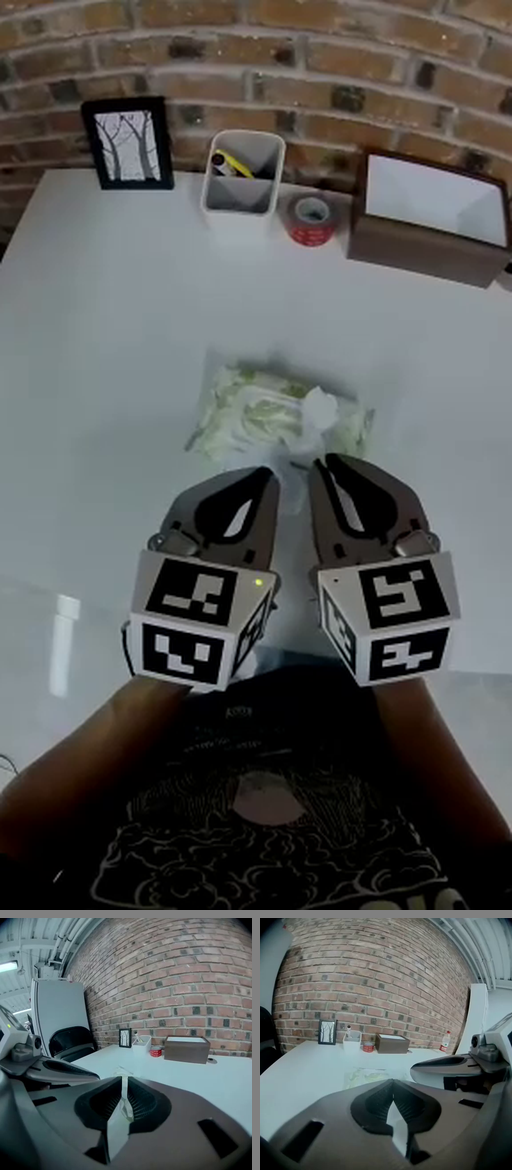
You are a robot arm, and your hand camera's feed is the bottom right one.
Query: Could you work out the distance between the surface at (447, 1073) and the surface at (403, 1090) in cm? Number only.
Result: 5.4
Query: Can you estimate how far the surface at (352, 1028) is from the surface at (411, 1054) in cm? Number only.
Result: 42.9
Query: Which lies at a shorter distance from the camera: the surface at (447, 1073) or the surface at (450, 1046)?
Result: surface at (447, 1073)
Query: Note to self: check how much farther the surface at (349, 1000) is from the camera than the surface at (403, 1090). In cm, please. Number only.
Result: 31.1
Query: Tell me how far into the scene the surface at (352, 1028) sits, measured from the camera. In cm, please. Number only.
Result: 45.1
